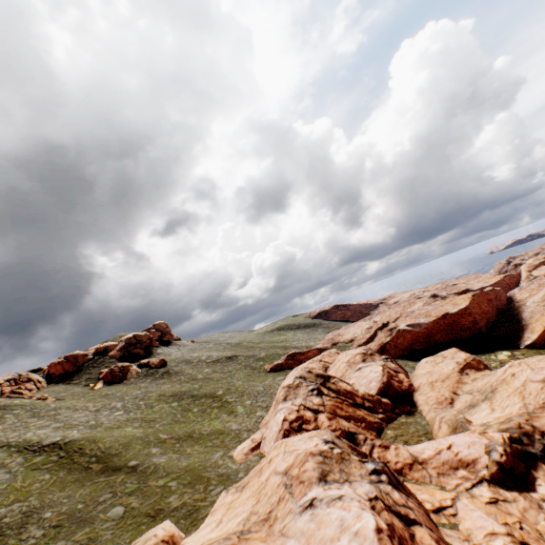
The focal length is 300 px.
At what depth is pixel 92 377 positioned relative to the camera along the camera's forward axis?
64.6 m

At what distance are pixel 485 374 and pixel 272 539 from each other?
119ft

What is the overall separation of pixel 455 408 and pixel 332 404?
15.4 meters

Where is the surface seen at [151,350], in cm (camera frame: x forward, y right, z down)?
(7465, -2942, 1935)

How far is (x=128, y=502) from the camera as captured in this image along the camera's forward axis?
2546 cm

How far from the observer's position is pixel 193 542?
20.0 metres

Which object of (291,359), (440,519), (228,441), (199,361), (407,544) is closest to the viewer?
(407,544)

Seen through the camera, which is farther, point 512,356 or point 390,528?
point 512,356

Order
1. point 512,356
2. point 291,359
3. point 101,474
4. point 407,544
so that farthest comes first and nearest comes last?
1. point 291,359
2. point 512,356
3. point 101,474
4. point 407,544

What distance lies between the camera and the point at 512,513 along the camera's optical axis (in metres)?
19.7

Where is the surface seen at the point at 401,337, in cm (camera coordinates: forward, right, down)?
(6040, 2618, 1357)

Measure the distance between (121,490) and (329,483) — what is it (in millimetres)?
19980

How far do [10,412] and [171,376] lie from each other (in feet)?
80.8

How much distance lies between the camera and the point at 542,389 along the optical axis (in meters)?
29.2

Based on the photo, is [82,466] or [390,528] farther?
[82,466]

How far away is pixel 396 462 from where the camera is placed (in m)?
26.8

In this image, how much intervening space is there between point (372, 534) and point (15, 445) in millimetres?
39474

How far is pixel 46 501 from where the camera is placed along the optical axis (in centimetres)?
2594

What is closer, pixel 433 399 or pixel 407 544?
pixel 407 544

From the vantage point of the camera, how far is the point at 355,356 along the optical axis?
1923 inches

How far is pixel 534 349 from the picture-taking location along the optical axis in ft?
171

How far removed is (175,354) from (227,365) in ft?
50.9

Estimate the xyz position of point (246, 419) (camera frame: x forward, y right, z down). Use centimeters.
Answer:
(4033, -346, 1994)
